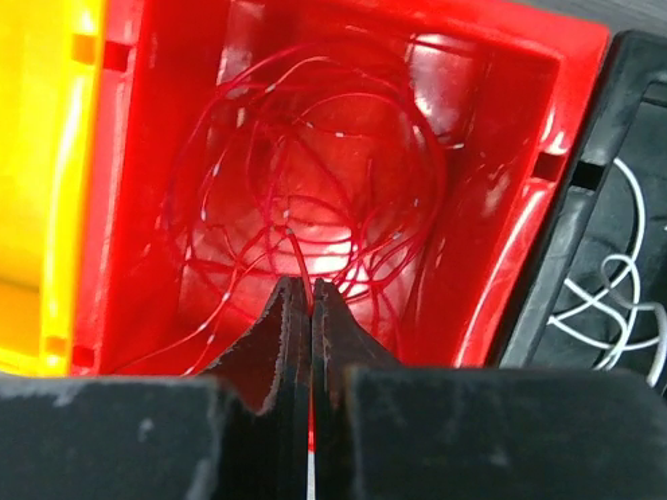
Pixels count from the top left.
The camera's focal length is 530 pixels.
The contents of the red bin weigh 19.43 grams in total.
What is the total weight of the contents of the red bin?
The contents of the red bin weigh 19.43 grams in total.

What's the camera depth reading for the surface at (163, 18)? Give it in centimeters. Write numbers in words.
Thirteen centimetres

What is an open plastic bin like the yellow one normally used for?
It is normally used for storing and sorting small items.

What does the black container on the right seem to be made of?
It seems to be made of plastic.

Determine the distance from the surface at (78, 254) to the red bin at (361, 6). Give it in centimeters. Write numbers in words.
Ten centimetres

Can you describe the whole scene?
A dark two-fingered gripper reaches down over a red bin holding loose, tangled red wires, with a red strand at its fingertips. A yellow bin sits to the left, and a black bin with white wire or cable in it sits to the right. The bins are side by side.

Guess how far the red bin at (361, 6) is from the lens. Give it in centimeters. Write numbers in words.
Twelve centimetres

